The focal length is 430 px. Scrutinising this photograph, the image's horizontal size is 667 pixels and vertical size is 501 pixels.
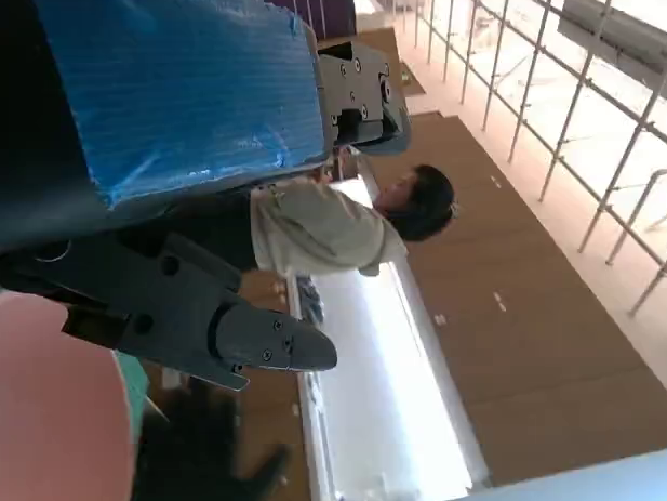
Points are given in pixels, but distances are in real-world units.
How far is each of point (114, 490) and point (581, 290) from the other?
253.6cm

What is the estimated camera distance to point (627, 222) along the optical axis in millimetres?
2700

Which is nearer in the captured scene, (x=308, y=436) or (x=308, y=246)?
(x=308, y=246)

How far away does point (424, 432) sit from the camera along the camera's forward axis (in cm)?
202.5

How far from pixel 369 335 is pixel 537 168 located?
201.0 cm

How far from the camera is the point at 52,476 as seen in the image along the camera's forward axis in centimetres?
31.8

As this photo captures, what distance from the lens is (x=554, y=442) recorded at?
1.82m

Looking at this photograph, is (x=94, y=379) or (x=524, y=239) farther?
(x=524, y=239)

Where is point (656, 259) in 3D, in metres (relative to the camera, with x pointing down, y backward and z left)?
(0.052, -2.484, -1.922)

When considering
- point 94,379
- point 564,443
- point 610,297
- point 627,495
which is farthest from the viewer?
point 610,297

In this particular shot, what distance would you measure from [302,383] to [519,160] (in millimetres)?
2522

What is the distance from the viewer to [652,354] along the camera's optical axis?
225.5 cm

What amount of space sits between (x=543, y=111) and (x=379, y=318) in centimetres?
236.4

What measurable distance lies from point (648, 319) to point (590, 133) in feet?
4.68

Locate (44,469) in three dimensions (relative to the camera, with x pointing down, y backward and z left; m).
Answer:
(0.166, -0.318, 0.219)

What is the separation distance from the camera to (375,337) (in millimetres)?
2417

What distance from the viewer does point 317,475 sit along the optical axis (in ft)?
5.97

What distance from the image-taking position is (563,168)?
3.25m

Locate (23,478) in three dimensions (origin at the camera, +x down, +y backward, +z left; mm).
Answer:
(168, -309, 228)

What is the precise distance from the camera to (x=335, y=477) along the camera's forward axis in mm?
1928

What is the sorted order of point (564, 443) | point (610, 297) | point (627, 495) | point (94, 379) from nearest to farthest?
point (94, 379)
point (627, 495)
point (564, 443)
point (610, 297)

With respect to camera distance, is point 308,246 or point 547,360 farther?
point 547,360

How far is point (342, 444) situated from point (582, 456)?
41.34 inches
